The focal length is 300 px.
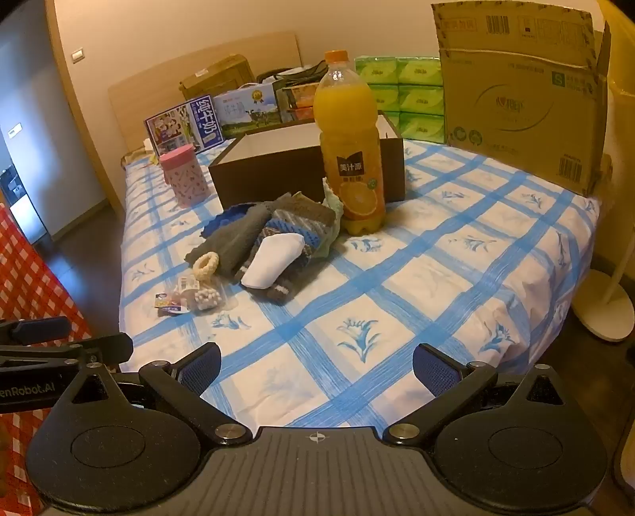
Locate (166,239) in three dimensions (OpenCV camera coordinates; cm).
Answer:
(-31.7, -7.3, 56.4)

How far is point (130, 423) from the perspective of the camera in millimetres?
55

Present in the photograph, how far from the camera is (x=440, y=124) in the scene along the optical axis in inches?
26.89

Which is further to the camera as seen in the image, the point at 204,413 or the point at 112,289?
the point at 112,289

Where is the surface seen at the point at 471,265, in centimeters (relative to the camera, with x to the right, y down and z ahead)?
(20.3, -1.1, 35.4)

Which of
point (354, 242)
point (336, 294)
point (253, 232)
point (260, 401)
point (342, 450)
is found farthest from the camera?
point (354, 242)

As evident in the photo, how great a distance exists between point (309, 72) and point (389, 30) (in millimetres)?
597

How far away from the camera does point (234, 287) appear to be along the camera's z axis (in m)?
0.409

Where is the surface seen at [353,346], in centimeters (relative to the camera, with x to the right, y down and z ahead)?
(3.8, 7.7, 30.5)

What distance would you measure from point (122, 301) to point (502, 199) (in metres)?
0.708

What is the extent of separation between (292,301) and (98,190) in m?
3.029

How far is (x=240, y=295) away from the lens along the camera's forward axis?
395 millimetres

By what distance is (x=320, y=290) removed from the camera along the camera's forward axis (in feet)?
1.234

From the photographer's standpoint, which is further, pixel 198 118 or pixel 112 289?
pixel 112 289

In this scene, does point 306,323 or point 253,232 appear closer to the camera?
point 306,323

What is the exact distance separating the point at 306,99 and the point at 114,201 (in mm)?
1514

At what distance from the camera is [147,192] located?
84.6 centimetres

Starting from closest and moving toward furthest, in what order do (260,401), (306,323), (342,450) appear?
1. (342,450)
2. (260,401)
3. (306,323)

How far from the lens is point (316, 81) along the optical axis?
1.477 meters

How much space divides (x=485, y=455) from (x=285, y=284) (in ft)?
1.090

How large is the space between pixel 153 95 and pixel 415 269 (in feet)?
6.122

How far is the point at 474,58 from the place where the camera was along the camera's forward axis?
0.471 metres

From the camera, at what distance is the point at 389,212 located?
1.595 feet
